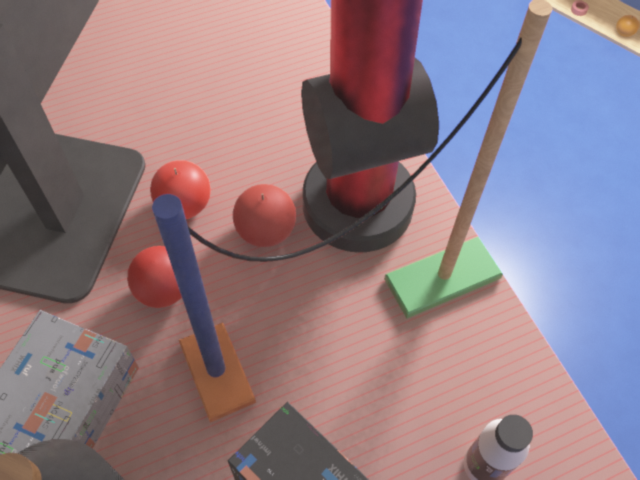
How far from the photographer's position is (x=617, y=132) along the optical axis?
2.013 m

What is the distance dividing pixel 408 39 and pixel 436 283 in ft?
0.984

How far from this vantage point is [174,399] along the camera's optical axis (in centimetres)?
74.7

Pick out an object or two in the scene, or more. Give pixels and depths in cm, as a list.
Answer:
- ball (153,278): 74.8 cm

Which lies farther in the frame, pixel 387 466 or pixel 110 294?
pixel 110 294

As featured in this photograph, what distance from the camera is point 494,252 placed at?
71.08 inches

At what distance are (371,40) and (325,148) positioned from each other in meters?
0.135

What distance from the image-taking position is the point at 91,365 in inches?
27.53

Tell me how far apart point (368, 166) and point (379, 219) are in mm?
118

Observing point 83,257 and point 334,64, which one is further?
point 83,257

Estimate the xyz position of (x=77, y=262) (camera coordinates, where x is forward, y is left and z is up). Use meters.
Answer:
(0.817, 0.278, -0.026)

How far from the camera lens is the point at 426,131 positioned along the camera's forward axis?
0.701 metres

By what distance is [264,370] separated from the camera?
0.765 metres

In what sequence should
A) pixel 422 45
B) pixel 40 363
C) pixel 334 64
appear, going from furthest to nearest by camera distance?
pixel 422 45 → pixel 40 363 → pixel 334 64

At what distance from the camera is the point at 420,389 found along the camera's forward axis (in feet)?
2.485

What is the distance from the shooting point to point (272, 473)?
19.55 inches

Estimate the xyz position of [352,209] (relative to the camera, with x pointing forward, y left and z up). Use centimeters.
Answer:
(81.2, -3.7, 3.5)

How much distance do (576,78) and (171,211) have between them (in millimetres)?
1905
